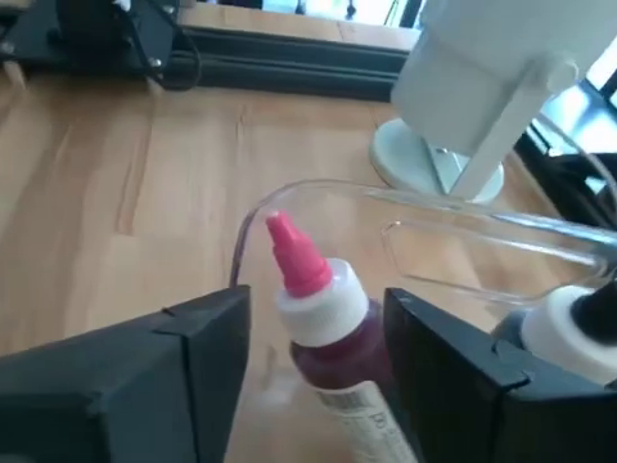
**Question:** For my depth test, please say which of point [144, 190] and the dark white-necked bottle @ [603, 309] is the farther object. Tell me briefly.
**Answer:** Point [144, 190] is the farther one.

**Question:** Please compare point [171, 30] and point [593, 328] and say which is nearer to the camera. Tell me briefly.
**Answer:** Going with point [593, 328].

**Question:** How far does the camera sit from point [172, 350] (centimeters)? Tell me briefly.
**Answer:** Estimated at 6.0 cm.

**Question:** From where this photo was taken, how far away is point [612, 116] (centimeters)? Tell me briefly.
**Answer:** It's about 246.8 cm away.

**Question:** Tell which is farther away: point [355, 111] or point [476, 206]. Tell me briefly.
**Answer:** Point [355, 111] is deeper.

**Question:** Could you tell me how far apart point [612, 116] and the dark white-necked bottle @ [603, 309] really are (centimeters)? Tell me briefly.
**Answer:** Just about 294.9 cm.

